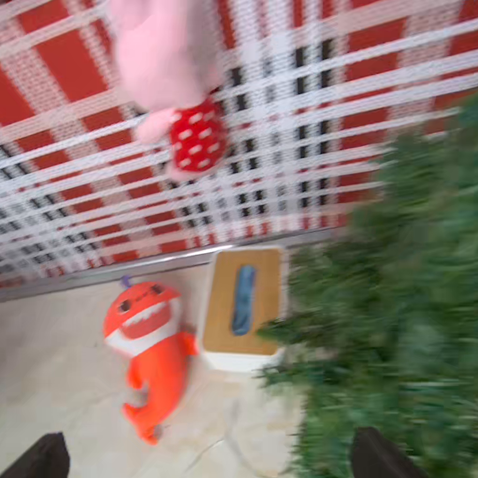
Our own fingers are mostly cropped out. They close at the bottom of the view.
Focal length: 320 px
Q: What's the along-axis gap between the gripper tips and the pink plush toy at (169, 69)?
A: 294 millimetres
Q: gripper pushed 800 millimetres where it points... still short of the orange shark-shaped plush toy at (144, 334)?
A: No
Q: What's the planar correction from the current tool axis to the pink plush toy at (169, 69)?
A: 38 millimetres to the left, 120 millimetres up
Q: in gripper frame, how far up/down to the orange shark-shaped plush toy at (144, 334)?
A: 191 millimetres down
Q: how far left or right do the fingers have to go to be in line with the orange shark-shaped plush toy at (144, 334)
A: 94 millimetres to the left
